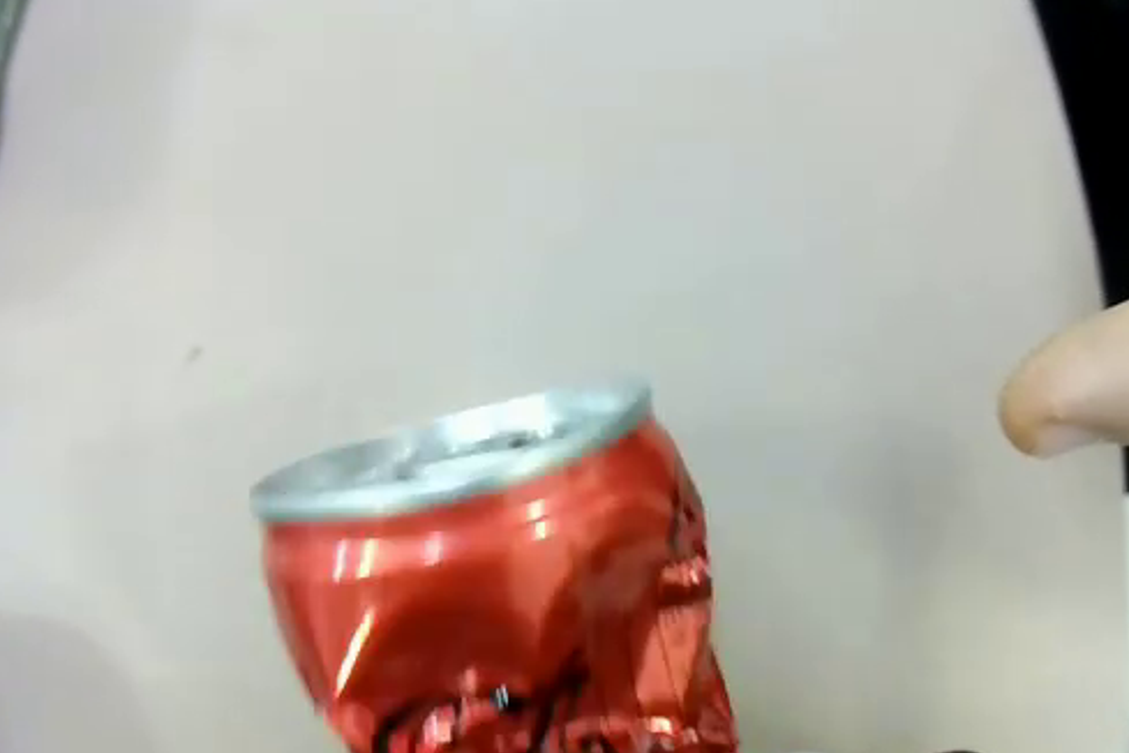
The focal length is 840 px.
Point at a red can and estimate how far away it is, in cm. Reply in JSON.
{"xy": [492, 569], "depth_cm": 9.9}
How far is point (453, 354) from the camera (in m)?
0.17
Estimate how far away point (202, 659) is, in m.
0.17
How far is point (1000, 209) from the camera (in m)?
0.17
